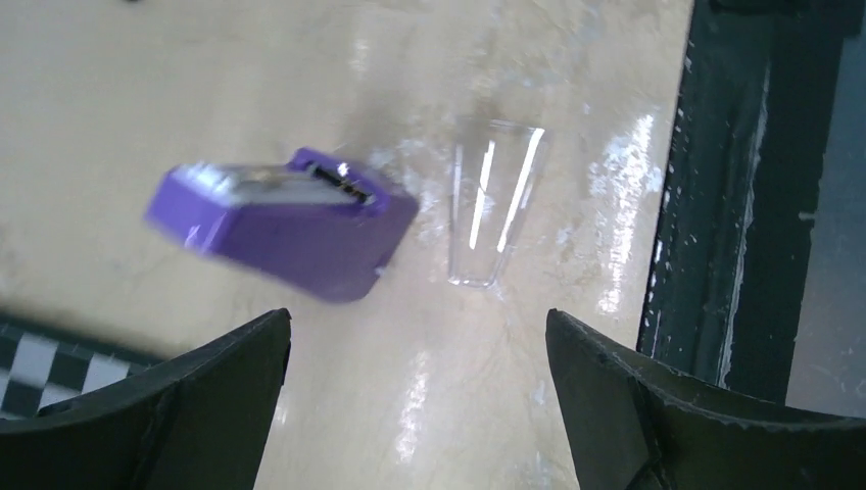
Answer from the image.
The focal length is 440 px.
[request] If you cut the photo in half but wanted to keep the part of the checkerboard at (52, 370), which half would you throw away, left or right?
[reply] Right
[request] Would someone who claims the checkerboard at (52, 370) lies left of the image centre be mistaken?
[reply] No
